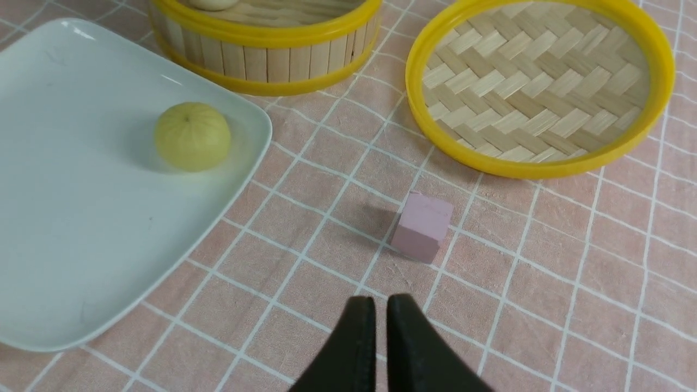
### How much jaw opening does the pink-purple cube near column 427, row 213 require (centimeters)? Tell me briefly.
The pink-purple cube near column 427, row 213: about 3.4 cm.

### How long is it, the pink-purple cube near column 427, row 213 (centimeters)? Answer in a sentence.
It's about 4.8 cm long.

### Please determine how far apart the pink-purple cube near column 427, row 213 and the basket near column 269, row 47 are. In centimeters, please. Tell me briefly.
Straight line: 19.2 cm.

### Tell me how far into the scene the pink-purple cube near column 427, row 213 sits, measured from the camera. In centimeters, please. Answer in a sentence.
It's about 36.0 cm away.

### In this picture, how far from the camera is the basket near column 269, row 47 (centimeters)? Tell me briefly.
Approximately 41.1 cm.

